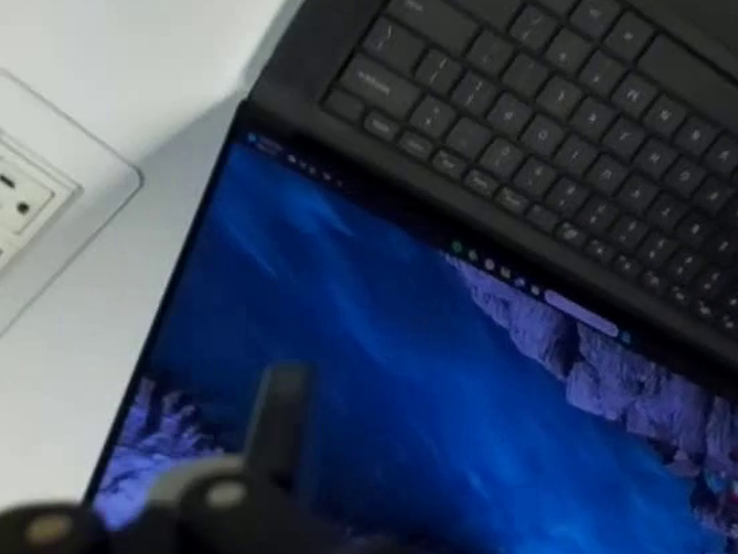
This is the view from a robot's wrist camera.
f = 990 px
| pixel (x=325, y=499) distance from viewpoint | 0.395 m |
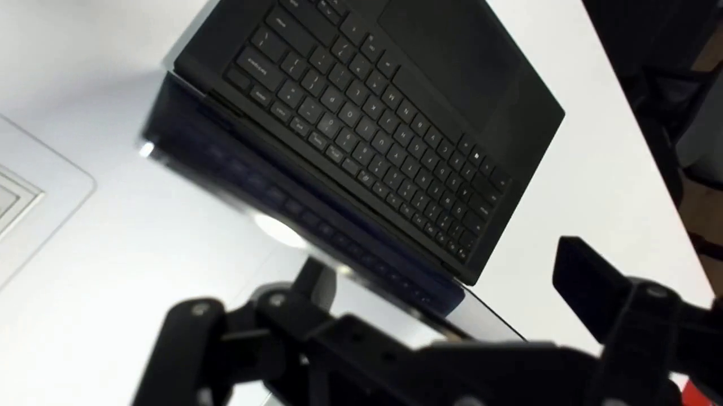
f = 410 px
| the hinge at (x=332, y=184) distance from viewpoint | 0.329 m |
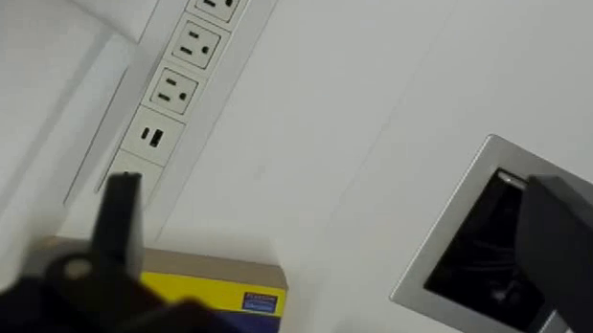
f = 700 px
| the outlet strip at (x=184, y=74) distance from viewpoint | 0.506 m |
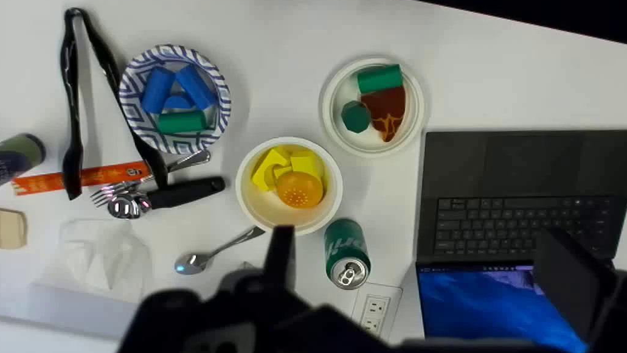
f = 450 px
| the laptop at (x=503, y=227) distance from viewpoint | 0.721 m |
